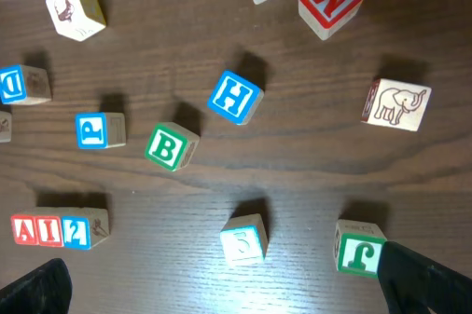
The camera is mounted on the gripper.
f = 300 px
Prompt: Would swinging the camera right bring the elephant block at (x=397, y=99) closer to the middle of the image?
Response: yes

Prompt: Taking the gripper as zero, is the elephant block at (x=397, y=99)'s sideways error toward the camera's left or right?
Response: right

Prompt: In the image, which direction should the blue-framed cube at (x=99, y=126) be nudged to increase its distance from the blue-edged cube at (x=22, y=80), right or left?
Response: right

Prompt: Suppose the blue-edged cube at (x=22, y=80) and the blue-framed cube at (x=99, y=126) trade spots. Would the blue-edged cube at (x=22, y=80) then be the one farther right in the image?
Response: yes

